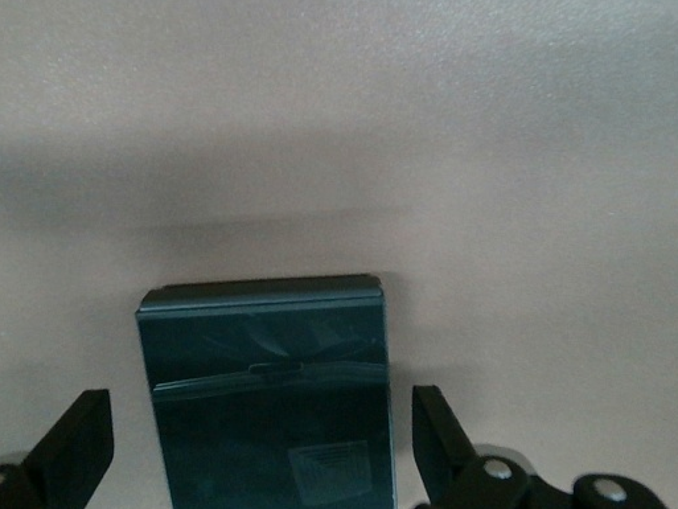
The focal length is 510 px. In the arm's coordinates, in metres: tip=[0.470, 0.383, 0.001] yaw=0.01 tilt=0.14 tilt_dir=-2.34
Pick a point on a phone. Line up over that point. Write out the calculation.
Phone: pixel (267, 407)
Where the gripper would land: (262, 397)
Error right in the picture ~ 0.004 m
Error up in the picture ~ 0.008 m
Picture right, in the arm's axes = (cos(yaw), sin(yaw)) = (cos(0.01), sin(0.01)) = (1.000, 0.010)
Picture up, in the arm's axes = (-sin(yaw), cos(yaw)) = (-0.010, 1.000)
Move = error right * picture right + error up * picture up = 0.004 * (1.000, 0.010) + 0.008 * (-0.010, 1.000) = (0.004, 0.008) m
Goal = tip + move = (0.470, 0.383) + (0.004, 0.008) = (0.474, 0.391) m
Length of the move = sqrt(0.004**2 + 0.008**2) = 0.009 m
Lined up already (within 0.02 m)? 0.009 < 0.02, so yes
